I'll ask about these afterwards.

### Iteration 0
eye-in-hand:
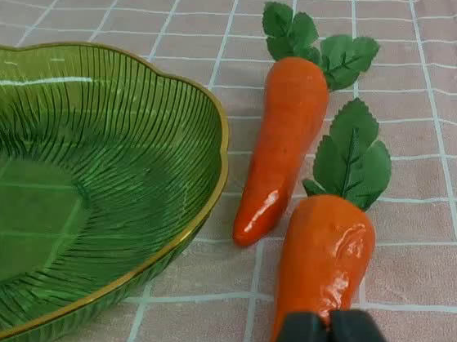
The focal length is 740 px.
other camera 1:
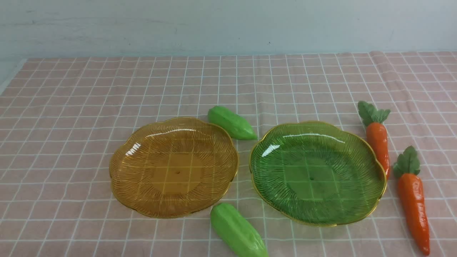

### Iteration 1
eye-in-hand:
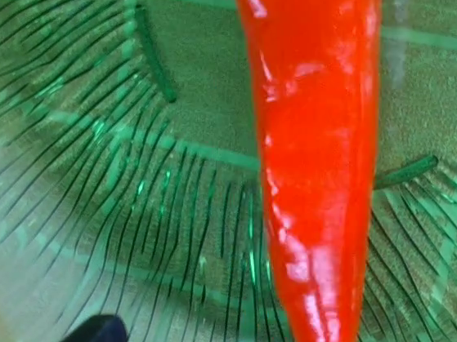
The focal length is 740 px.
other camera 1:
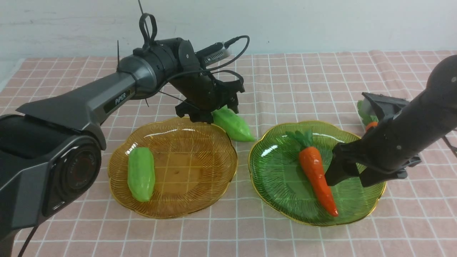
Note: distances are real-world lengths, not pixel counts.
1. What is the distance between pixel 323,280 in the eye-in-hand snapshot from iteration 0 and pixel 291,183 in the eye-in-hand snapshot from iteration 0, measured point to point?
The direct distance between pixel 323,280 in the eye-in-hand snapshot from iteration 0 and pixel 291,183 in the eye-in-hand snapshot from iteration 0 works out to 0.096 m.
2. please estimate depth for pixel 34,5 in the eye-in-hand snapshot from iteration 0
The photo places pixel 34,5 in the eye-in-hand snapshot from iteration 0 at a depth of 0.600 m.
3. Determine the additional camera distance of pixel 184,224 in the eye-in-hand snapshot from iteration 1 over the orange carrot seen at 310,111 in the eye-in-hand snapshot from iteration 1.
Measured from the camera, pixel 184,224 in the eye-in-hand snapshot from iteration 1 sits behind the orange carrot seen at 310,111 in the eye-in-hand snapshot from iteration 1 by 0.053 m.
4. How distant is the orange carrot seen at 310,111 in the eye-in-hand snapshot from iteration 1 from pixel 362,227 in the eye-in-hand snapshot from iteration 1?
Pixel 362,227 in the eye-in-hand snapshot from iteration 1 and the orange carrot seen at 310,111 in the eye-in-hand snapshot from iteration 1 are 0.030 m apart.
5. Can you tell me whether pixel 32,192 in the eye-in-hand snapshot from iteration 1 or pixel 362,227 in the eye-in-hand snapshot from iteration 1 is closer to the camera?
Weighing pixel 32,192 in the eye-in-hand snapshot from iteration 1 against pixel 362,227 in the eye-in-hand snapshot from iteration 1 for camera distance, the nearer is pixel 362,227 in the eye-in-hand snapshot from iteration 1.
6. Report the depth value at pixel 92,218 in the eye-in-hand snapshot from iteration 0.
Pixel 92,218 in the eye-in-hand snapshot from iteration 0 has a depth from the camera of 0.378 m.
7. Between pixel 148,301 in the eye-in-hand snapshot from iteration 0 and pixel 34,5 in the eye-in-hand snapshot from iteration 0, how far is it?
The real-world distance between pixel 34,5 in the eye-in-hand snapshot from iteration 0 and pixel 148,301 in the eye-in-hand snapshot from iteration 0 is approximately 0.348 m.
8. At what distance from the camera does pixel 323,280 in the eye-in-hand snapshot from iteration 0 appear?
Pixel 323,280 in the eye-in-hand snapshot from iteration 0 is at a depth of 0.291 m.
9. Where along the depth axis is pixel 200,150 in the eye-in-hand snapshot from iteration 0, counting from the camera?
Pixel 200,150 in the eye-in-hand snapshot from iteration 0 is at a depth of 0.390 m.
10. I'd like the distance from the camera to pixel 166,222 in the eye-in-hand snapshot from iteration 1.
Measured from the camera, pixel 166,222 in the eye-in-hand snapshot from iteration 1 is 0.212 m away.
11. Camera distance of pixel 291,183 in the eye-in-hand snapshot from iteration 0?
The scene depth at pixel 291,183 in the eye-in-hand snapshot from iteration 0 is 0.379 m.
